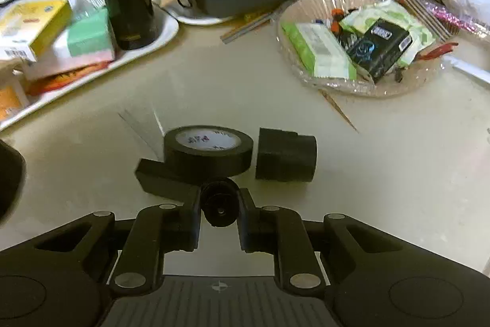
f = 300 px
If the black tape roll should be pushed away from the black stepped cylinder at (285,155), do the fingers go on its left or right side in the camera image?
Answer:
right
Horizontally speaking, is the black stepped cylinder at (285,155) between the flat black block at (159,178) and the left edge of the image?
Answer:
no
